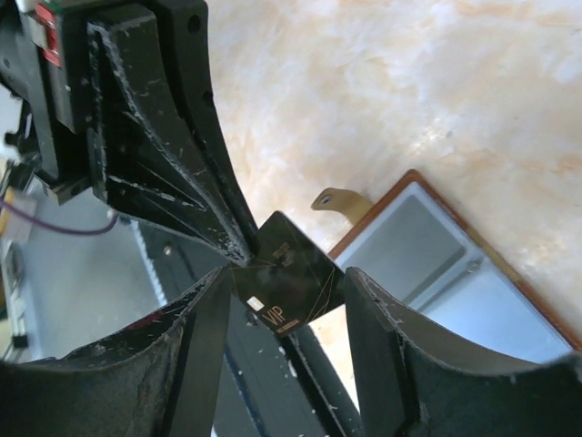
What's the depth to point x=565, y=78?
About 22.3 centimetres
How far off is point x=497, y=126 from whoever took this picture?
About 24.4 centimetres
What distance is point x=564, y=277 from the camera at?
About 21.2 centimetres
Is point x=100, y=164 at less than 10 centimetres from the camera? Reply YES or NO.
NO
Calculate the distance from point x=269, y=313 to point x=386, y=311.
About 12.4 centimetres
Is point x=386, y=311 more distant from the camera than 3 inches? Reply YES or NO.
YES
